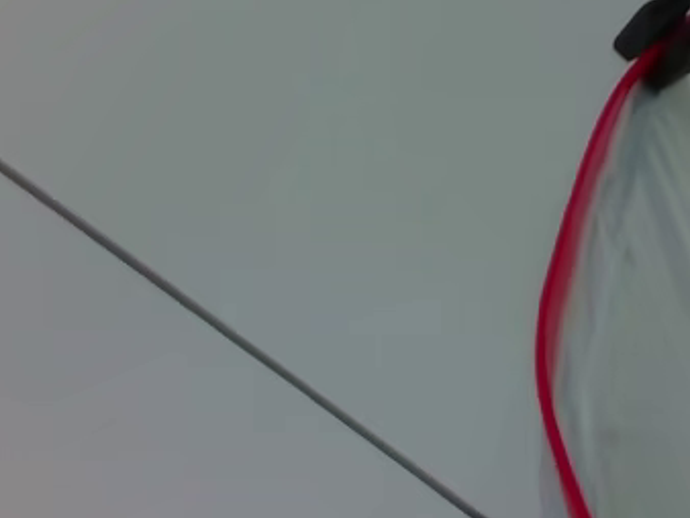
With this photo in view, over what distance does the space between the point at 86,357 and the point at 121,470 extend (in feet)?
0.123

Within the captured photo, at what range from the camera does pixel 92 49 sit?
42.1 centimetres

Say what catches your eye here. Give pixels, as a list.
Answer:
- zipper (556, 335)

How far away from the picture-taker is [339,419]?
0.446m

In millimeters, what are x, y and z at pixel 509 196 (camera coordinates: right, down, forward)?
(66, -25, 504)

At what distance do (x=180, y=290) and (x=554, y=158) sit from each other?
181 mm

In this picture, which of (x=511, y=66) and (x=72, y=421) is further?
(x=511, y=66)

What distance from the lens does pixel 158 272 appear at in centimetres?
42.0

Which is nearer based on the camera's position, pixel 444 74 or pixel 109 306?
pixel 109 306

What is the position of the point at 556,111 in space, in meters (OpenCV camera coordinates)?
(0.089, -0.063, 0.526)

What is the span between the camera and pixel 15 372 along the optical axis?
39.0 cm

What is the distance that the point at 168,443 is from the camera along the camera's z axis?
412 mm

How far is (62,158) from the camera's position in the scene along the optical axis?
0.409m

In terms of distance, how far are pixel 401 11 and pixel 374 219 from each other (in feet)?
0.290

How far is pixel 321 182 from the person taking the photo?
45.9 cm

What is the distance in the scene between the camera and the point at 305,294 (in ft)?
1.468

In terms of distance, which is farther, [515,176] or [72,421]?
[515,176]

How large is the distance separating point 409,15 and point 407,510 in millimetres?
192
